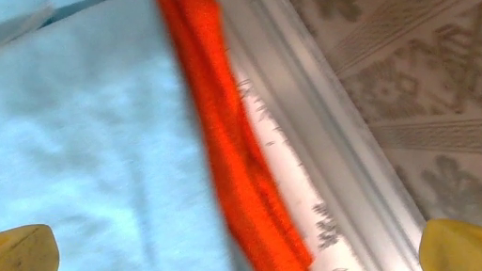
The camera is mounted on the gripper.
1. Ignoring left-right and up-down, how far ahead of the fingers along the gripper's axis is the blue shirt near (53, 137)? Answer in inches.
2.2 in forward.
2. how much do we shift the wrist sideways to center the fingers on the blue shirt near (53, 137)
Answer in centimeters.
Should be 7.3 cm to the left.
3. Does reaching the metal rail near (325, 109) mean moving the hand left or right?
Right!
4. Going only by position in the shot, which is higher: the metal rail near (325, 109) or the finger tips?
The metal rail near (325, 109) is higher in the shot.
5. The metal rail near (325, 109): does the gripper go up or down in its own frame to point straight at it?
Shift down.
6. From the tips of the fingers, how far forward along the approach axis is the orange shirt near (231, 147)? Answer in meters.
0.067 m from the fingertips.
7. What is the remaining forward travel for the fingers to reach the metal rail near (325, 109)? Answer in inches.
5.2 in more.
